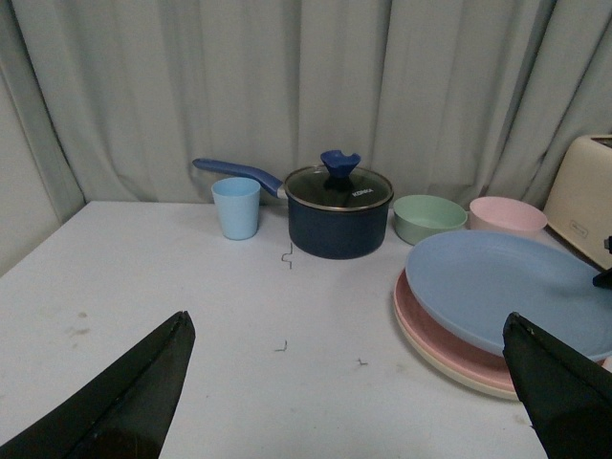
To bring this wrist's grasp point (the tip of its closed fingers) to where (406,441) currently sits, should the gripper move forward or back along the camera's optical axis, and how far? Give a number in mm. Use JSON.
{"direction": "forward", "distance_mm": 233}

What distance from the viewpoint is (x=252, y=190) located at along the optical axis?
2.039ft

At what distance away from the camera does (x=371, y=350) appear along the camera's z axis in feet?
1.386

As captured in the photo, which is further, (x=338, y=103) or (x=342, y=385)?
(x=338, y=103)

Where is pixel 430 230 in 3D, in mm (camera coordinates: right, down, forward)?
(191, -6, 583)

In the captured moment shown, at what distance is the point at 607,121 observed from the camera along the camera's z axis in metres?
0.605

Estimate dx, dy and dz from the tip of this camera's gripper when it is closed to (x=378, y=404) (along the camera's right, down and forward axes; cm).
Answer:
(6.1, 14.2, 26.5)

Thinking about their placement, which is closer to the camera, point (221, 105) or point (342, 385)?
point (342, 385)

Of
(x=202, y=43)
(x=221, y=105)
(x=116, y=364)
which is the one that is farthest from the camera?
(x=221, y=105)

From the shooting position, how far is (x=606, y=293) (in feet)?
1.388

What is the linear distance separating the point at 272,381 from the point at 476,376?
7.83 inches

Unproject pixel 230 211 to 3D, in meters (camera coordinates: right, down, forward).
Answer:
(-0.115, -0.036, 0.586)

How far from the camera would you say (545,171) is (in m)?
0.663

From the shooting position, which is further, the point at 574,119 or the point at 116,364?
the point at 574,119

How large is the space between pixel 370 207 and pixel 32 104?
1.748 ft

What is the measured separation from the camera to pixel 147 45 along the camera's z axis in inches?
21.44

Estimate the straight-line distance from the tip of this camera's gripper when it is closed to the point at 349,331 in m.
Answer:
0.358

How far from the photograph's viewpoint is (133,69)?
1.849ft

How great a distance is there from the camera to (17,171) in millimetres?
562

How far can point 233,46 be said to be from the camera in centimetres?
54.8

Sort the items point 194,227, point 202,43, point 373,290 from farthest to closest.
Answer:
point 194,227, point 202,43, point 373,290

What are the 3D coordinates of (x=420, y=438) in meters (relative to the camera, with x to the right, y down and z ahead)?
(0.102, 0.181, 0.338)

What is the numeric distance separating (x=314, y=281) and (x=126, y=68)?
42.2 centimetres

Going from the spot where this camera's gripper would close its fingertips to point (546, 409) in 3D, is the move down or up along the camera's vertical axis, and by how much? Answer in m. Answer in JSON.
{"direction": "down", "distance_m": 0.018}

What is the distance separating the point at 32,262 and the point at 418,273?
0.551 meters

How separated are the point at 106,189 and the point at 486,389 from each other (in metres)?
0.686

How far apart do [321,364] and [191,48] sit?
47.9cm
